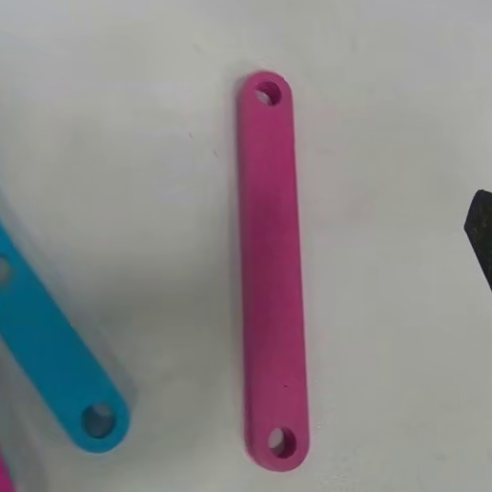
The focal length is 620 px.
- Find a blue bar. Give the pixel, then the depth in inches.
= (2, 279), 6.8 in
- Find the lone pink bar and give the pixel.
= (272, 271)
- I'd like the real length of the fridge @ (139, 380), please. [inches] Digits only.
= No fridge visible.
